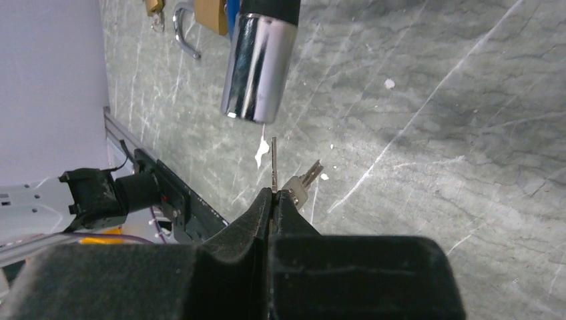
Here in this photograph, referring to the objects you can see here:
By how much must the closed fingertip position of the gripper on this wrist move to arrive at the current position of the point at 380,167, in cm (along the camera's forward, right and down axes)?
(6.5, 7.4, -1.2)

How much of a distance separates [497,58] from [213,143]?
0.301 meters

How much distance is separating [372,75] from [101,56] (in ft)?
2.087

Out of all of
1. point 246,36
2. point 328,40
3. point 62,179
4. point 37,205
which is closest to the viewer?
point 246,36

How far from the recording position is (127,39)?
50.1 centimetres

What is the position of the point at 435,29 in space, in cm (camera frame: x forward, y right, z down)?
(17.2, 8.8, -7.8)

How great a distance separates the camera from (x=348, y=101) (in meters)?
0.223

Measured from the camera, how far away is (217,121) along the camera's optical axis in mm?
355

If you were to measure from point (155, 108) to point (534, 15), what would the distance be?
1.553ft

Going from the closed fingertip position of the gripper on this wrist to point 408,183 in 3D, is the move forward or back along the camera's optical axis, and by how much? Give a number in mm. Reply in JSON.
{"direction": "forward", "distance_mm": 54}

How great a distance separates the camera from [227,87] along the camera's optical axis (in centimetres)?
12.0

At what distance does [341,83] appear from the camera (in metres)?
0.224

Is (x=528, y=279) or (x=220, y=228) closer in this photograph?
(x=528, y=279)

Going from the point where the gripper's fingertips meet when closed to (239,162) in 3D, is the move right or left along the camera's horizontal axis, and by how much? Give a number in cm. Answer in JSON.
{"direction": "left", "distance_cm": 5.1}

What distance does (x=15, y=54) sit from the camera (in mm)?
524

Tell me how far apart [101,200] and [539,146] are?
1.606ft

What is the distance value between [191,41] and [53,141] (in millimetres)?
483

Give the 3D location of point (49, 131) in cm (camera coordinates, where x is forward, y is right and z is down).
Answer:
(61.0, -50.9, -5.9)

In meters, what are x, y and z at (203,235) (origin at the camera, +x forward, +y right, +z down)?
(0.442, -0.130, 0.118)

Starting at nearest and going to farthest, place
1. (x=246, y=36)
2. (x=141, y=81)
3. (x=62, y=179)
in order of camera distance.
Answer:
(x=246, y=36) < (x=62, y=179) < (x=141, y=81)

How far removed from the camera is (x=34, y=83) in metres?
0.559

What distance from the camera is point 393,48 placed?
7.53 inches

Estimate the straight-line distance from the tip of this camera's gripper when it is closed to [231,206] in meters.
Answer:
0.235

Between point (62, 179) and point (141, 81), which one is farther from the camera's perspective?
point (141, 81)

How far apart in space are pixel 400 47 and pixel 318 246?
188 mm

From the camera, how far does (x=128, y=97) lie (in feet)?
1.807

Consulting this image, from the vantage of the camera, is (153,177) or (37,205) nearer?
(37,205)
